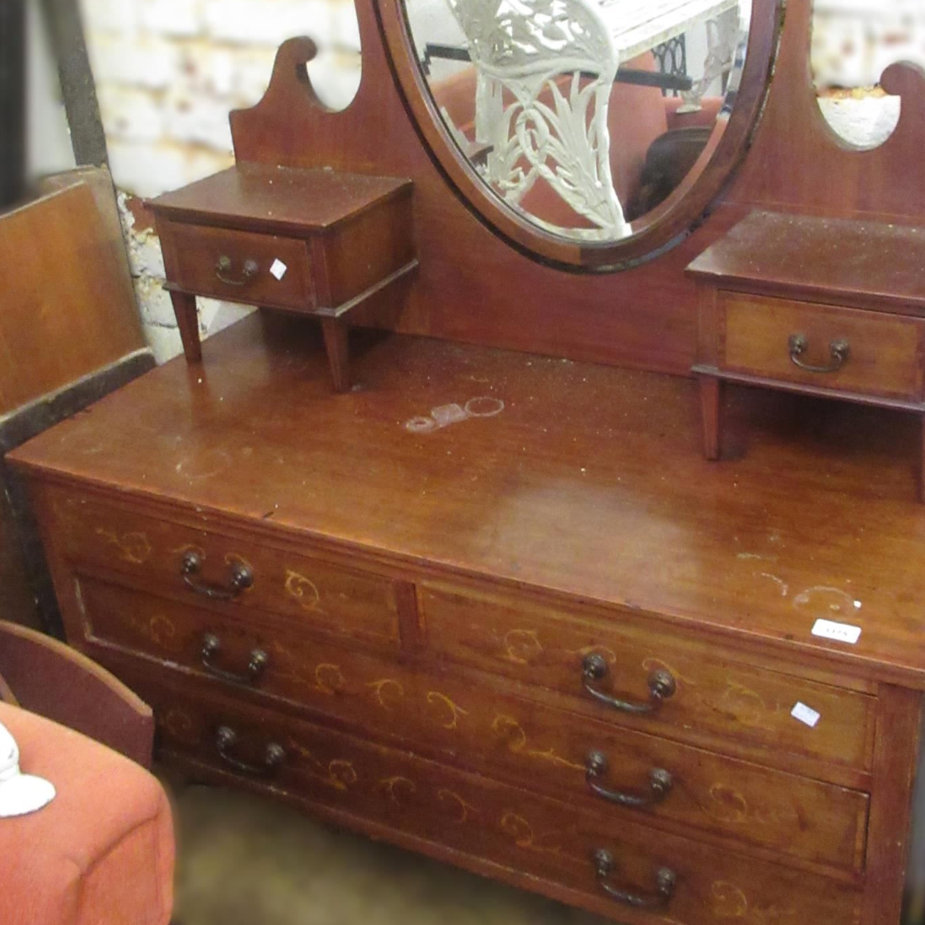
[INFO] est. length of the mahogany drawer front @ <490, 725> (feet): 2.8
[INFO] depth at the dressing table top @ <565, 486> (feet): 6.4
